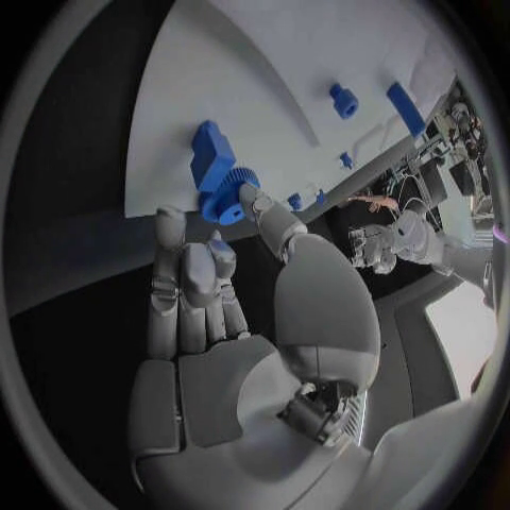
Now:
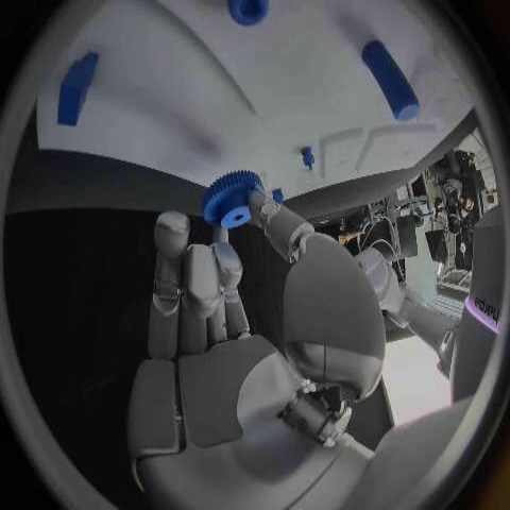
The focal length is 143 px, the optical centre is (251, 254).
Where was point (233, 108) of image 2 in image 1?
[301, 147]
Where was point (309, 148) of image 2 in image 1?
[346, 152]
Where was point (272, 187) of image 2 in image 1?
[316, 190]
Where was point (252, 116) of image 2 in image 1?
[312, 148]
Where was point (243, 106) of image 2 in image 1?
[308, 143]
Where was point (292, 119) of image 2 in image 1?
[337, 139]
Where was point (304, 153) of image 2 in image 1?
[343, 158]
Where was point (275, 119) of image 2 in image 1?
[327, 144]
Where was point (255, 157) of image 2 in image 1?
[308, 174]
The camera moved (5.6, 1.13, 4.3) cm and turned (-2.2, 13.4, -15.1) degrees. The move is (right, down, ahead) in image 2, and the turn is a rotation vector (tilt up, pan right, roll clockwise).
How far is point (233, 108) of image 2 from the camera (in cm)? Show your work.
In image 1: (301, 147)
Lens distortion: too large to triangulate
Depth: about 8.8 cm
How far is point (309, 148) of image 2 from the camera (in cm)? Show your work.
In image 1: (346, 152)
Lens distortion: too large to triangulate
Depth: about 14.6 cm
